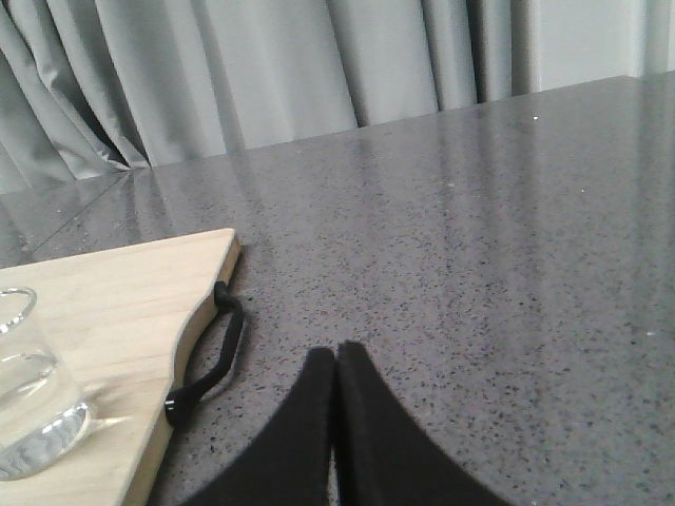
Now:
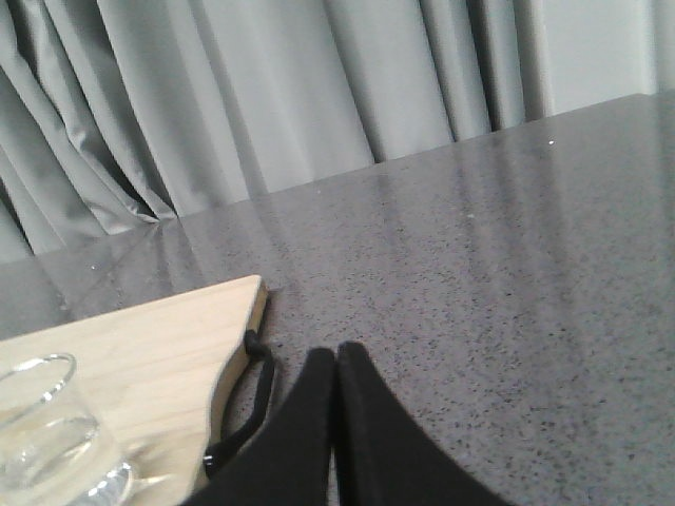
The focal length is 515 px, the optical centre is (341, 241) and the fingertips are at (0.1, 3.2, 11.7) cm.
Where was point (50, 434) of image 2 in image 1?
[4, 369]
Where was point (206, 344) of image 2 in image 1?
[173, 292]
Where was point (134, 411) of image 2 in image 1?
[95, 353]
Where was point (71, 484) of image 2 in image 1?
[24, 420]
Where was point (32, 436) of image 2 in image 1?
out of view
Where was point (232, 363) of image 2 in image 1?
[200, 312]
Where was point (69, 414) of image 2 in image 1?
[26, 351]
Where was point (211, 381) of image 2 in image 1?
[177, 328]
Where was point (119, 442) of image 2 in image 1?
[78, 382]
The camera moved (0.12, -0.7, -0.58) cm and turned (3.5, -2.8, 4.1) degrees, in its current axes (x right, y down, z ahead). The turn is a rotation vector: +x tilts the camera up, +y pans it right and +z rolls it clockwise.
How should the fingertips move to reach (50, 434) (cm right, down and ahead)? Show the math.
Same point in image 1: (4, 369)
Lens distortion: small
With the camera's turn undone = (4, 369) rotated by (-3.5, 2.8, -4.1) degrees = (44, 421)
Shift in y = 421 − 434 = -13 px
Pixels from centre = 421 − 241 = 180 px
Depth = (focal length × move down − pixels from centre × move ahead) / shift = (515 × (-0.7) − 180 × (-0.58)) / (-13) = (-360.5 − (-104.4)) / (-13) = -256.1 / (-13) = 19.7 cm
Right of the camera ≈ -11.0 cm
Down from the camera ≈ 7.3 cm
Offset = (right, down, depth) − fingertips = (-11.0, 7.3, 19.7) − (0.1, 3.2, 11.7) = (-11.1, 4.1, 8.0) cm
Between the fingers? no
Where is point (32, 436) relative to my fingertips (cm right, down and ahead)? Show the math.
Same point in image 1: out of view, so can't triangulate
Depth ≈ 20.0 cm
Right of the camera = (x − centre x) × depth / focal length = (32 − 341) × 20.0 / 515 = -12.0 cm
Down from the camera = (y − centre y) × depth / focal length = (436 − 241) × 20.0 / 515 = 7.6 cm
Offset = (right, down, depth) − fingertips = (-12.0, 7.6, 20.0) − (0.1, 3.2, 11.7) = (-12.1, 4.4, 8.3) cm
Between the fingers? no
